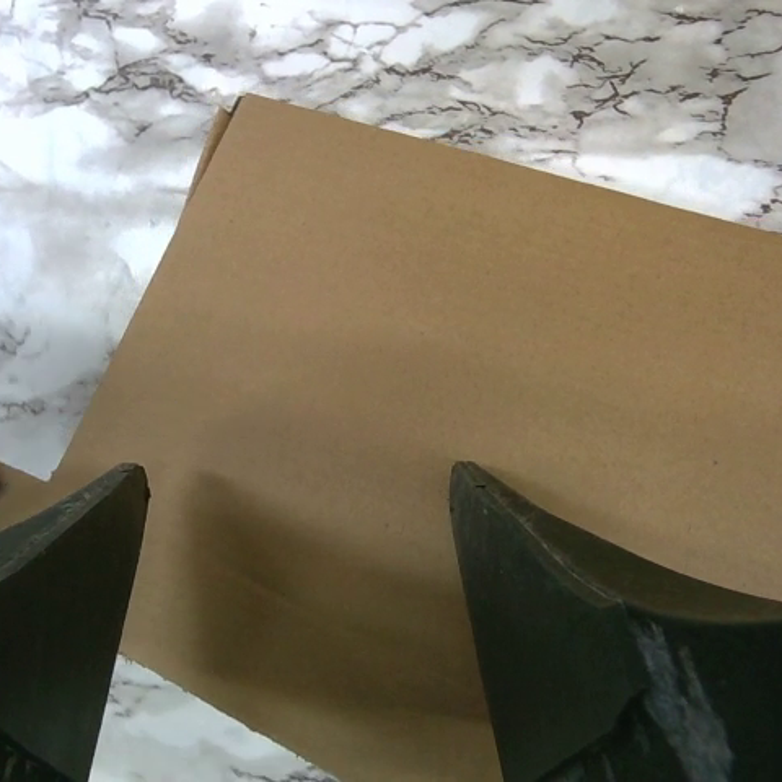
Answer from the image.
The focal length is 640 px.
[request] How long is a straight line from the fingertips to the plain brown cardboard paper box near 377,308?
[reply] 5.8 cm
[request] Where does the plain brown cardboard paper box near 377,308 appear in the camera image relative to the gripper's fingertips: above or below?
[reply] above
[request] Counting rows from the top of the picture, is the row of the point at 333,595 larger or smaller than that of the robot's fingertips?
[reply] larger
